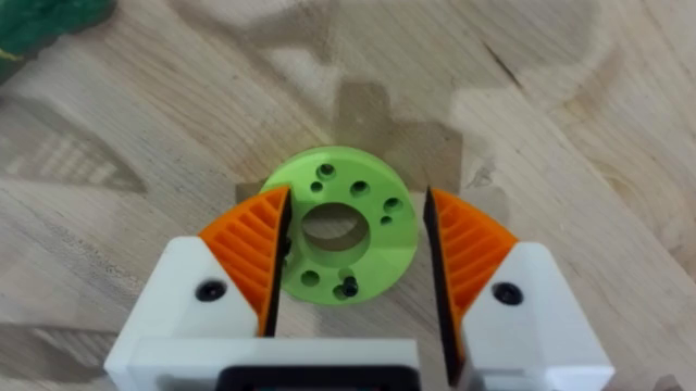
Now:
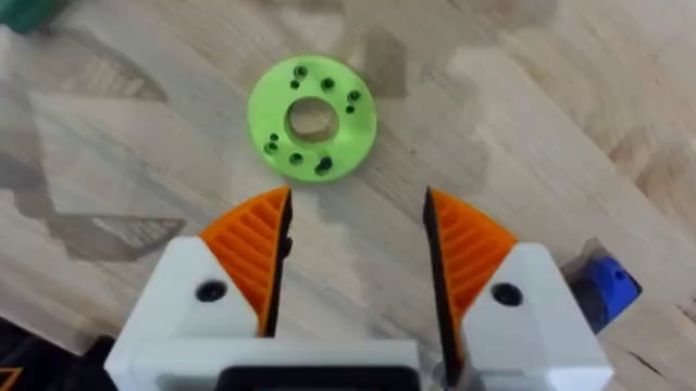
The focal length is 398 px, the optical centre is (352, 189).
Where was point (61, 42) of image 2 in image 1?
[9, 113]
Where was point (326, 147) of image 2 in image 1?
[351, 264]
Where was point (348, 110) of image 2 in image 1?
[383, 221]
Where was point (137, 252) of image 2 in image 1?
[91, 372]
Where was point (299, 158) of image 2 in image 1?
[314, 276]
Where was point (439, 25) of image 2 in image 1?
[505, 118]
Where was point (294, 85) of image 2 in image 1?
[315, 187]
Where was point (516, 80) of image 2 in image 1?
[594, 189]
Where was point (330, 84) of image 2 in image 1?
[362, 187]
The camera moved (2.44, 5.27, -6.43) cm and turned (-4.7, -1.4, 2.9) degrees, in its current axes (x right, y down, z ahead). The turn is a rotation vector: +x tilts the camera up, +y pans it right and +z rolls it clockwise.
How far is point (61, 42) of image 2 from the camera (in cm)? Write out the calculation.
In image 1: (9, 113)
Lens distortion: small
Corrected for the turn = (9, 113) rotated by (4.7, 1.4, -2.9) degrees = (16, 98)
Disparity in y = 98 - 42 = 56 px
Pixels from centre = 98 - 189 = -91 px
Depth = (focal length * move down - pixels from centre * move ahead) / disparity = (398 * 5.27 - (-91) * (-6.43)) / 56 = (2097.46 - 585.13) / 56 = 1512.33 / 56 = 27.0 cm
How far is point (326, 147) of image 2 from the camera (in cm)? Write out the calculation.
In image 1: (351, 264)
Lens distortion: small
Corrected for the turn = (351, 264) rotated by (4.7, 1.4, -2.9) degrees = (364, 230)
Disparity in y = 230 - 147 = 83 px
Pixels from centre = 230 - 189 = 41 px
Depth = (focal length * move down - pixels from centre * move ahead) / disparity = (398 * 5.27 - 41 * (-6.43)) / 83 = (2097.46 - (-263.63)) / 83 = 2361.09 / 83 = 28.4 cm
